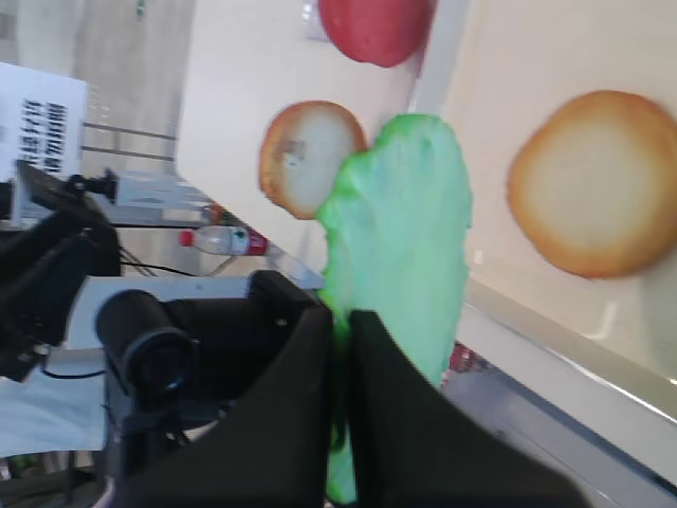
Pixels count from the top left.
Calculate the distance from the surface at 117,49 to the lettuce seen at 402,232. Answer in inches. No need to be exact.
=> About 158 inches.
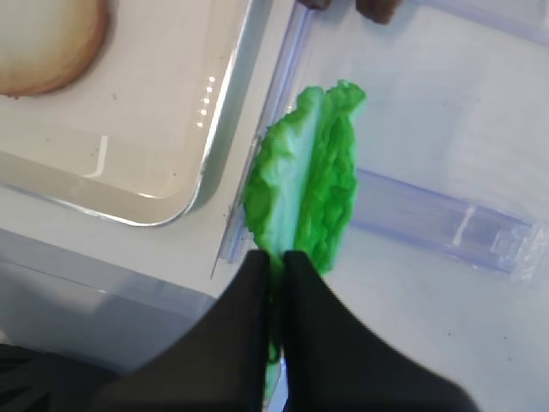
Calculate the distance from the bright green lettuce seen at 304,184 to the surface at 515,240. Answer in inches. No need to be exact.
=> About 7 inches.
